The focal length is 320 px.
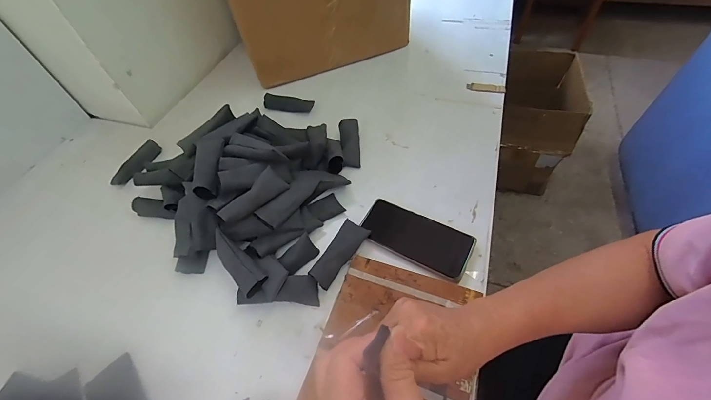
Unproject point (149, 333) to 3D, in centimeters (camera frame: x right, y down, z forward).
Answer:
(-27.5, 17.8, 42.6)

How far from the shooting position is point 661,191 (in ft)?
3.75

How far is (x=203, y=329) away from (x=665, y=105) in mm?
1719

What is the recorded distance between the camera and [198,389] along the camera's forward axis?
0.38 metres

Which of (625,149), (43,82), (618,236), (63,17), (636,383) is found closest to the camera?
(636,383)

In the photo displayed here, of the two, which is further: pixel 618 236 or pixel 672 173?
pixel 618 236

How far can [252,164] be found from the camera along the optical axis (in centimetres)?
47.2

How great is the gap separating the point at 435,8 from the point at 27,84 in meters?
1.32

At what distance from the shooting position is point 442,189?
1.744 ft

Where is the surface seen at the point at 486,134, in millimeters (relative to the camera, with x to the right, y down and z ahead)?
(247, -123, 601)

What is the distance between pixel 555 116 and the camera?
1.11 m

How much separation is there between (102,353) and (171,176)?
0.27 meters

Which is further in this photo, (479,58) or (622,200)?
(622,200)

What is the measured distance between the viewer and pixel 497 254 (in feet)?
4.22

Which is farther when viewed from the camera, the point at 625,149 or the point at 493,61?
the point at 625,149

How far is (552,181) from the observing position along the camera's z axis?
1481mm

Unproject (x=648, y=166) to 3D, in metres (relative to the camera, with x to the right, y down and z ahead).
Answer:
(1.116, -0.129, 1.212)

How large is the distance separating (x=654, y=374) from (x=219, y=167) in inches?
20.07

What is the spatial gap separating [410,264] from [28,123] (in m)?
0.82

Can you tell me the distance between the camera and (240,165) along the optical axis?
47.1 cm

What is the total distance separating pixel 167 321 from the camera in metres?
0.44

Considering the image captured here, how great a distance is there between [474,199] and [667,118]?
1225 mm

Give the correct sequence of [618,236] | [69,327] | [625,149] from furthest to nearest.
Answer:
[625,149] > [618,236] > [69,327]
